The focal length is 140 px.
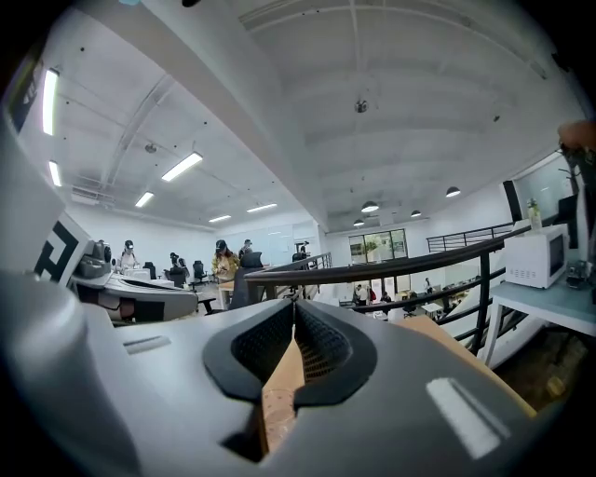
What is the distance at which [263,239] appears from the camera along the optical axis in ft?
20.467

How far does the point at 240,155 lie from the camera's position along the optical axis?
3.348 meters

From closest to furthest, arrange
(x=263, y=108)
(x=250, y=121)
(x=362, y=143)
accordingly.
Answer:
(x=250, y=121) → (x=263, y=108) → (x=362, y=143)

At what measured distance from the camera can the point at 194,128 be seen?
2117 millimetres

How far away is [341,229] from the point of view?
6591mm

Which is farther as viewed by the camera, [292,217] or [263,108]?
[292,217]

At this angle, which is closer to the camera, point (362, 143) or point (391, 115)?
point (391, 115)

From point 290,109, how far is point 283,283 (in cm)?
297.5

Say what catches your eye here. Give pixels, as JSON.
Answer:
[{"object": "side bench", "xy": [549, 303]}, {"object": "microwave", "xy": [532, 259]}]

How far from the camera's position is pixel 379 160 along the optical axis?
150.67 inches

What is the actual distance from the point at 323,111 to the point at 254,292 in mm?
3243

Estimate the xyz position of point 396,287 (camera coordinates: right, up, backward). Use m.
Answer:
(5.868, -3.172, -7.013)

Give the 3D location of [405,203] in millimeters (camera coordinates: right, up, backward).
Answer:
(5331, 1475, -5831)

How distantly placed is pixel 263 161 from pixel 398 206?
22.941 ft

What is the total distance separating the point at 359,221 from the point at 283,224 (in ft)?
11.450

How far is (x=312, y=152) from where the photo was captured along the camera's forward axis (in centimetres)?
350.9

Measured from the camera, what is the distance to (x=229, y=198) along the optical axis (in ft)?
18.951

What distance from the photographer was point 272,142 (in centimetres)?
130.1
